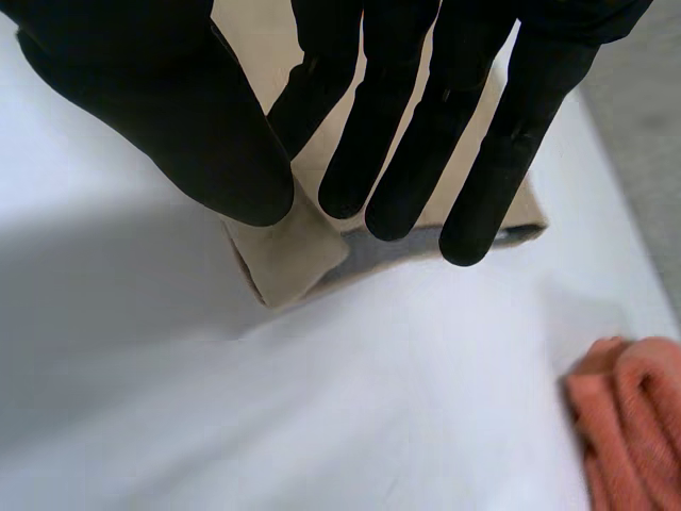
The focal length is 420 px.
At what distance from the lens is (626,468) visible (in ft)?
1.062

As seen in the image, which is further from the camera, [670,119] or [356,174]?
[670,119]

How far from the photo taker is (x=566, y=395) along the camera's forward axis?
0.374 meters

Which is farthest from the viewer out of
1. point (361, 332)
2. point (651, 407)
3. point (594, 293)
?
point (594, 293)

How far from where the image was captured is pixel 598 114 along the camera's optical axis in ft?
2.114

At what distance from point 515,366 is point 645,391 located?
97 mm

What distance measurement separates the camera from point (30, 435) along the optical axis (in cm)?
15.3

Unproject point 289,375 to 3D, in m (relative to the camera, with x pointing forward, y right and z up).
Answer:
(0.221, -0.025, -0.065)

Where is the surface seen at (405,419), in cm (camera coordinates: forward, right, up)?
(25.9, 4.3, -10.4)

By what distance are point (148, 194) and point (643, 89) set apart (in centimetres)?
69.4

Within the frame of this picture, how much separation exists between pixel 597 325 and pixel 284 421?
391mm

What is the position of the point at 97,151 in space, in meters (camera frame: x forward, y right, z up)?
(0.195, -0.113, 0.047)

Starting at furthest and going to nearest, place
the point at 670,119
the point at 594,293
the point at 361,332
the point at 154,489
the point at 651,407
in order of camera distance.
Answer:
the point at 670,119
the point at 594,293
the point at 651,407
the point at 361,332
the point at 154,489

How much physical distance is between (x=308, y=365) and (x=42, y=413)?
0.120 meters

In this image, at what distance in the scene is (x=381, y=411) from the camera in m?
0.250

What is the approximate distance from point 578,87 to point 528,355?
50.7 centimetres

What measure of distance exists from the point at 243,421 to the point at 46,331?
0.093 metres

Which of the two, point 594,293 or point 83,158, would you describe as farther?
point 594,293

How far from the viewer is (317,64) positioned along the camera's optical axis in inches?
5.04

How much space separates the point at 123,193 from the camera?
19.8cm

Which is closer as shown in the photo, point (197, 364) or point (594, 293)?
point (197, 364)

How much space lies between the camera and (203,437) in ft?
0.615

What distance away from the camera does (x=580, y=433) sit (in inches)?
14.60
